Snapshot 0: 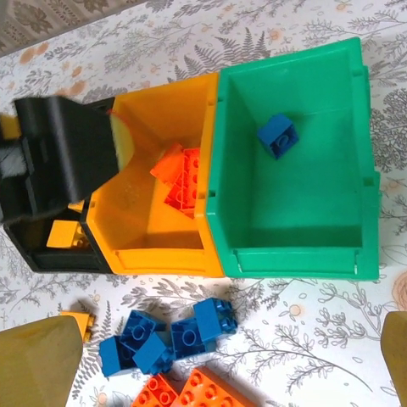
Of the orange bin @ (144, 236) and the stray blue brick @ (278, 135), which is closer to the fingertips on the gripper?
stray blue brick
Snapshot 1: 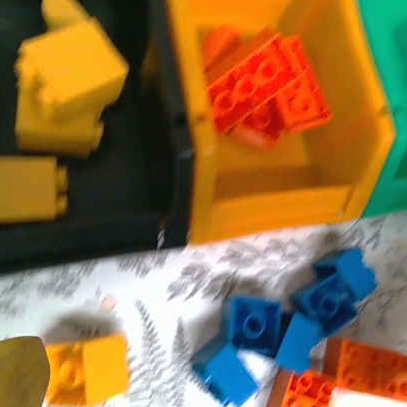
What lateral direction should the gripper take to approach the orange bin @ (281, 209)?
right
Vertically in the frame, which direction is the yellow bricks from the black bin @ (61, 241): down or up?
up
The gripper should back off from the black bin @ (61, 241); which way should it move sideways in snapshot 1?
right
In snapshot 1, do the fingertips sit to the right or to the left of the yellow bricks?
right
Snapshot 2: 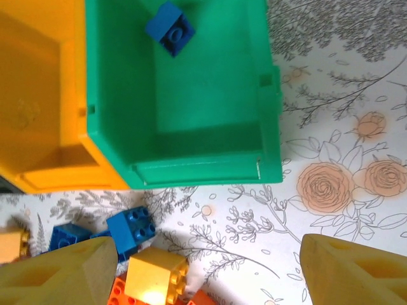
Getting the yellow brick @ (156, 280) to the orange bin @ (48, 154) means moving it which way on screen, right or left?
left
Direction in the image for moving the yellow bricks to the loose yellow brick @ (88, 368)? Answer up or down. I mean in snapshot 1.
down
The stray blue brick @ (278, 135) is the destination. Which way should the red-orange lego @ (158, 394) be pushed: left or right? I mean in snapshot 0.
right
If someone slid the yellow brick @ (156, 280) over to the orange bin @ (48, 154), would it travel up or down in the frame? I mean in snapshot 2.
up
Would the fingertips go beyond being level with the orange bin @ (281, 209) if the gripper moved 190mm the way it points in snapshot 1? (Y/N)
Y
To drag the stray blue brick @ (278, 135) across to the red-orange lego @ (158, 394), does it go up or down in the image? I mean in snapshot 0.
down
